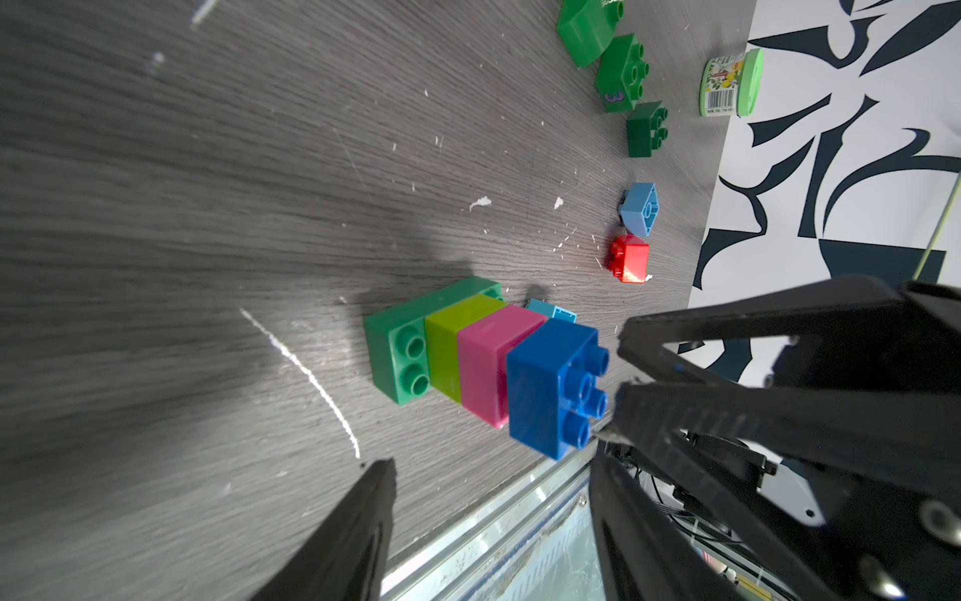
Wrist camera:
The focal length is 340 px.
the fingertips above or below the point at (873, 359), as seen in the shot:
below
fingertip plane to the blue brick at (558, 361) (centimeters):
2
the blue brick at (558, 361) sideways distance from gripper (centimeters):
right by 2
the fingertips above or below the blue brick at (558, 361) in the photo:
below
